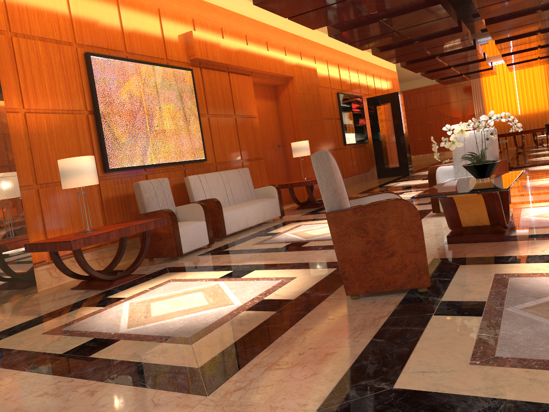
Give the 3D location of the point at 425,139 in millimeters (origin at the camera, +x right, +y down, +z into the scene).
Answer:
(7963, -2519, 25067)

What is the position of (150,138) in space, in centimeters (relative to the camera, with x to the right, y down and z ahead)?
(-168, -66, 646)

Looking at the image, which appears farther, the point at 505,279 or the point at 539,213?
the point at 539,213

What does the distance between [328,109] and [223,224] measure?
6.68 m

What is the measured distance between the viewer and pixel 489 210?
13.2ft

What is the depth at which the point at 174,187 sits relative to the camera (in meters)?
6.84

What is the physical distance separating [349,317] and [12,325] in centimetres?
264

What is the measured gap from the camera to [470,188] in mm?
3827

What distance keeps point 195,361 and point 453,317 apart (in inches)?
52.8

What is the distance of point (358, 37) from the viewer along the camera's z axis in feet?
32.8

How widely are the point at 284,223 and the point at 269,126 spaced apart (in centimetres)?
349

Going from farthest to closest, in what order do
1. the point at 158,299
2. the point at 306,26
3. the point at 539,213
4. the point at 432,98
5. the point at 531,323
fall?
the point at 432,98 → the point at 306,26 → the point at 539,213 → the point at 158,299 → the point at 531,323

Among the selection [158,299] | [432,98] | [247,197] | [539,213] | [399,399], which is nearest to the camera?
[399,399]

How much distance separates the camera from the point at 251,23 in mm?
9315

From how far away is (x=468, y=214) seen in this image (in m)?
4.13

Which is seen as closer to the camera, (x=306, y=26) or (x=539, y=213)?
(x=539, y=213)

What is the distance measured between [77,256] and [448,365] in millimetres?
3436

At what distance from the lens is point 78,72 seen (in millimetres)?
5624

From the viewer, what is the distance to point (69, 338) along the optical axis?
3095mm

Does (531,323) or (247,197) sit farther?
(247,197)

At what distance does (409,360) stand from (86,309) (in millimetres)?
2743

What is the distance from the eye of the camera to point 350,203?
3532 mm

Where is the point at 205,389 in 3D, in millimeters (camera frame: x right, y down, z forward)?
(-302, 882, 2068)
